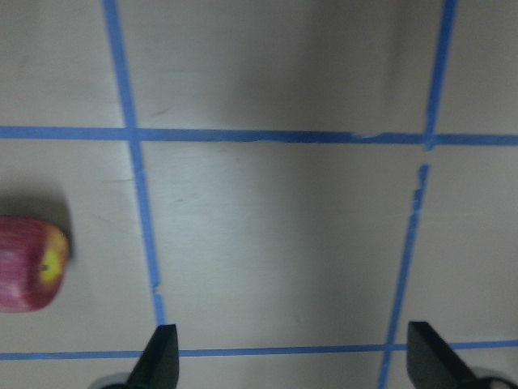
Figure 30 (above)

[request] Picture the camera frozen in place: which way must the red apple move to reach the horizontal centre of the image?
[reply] right
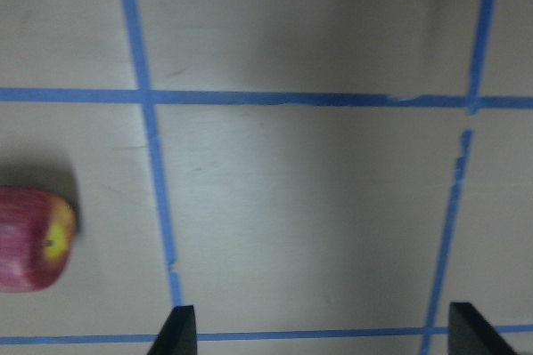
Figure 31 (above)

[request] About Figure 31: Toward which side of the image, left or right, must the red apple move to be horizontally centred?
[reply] right
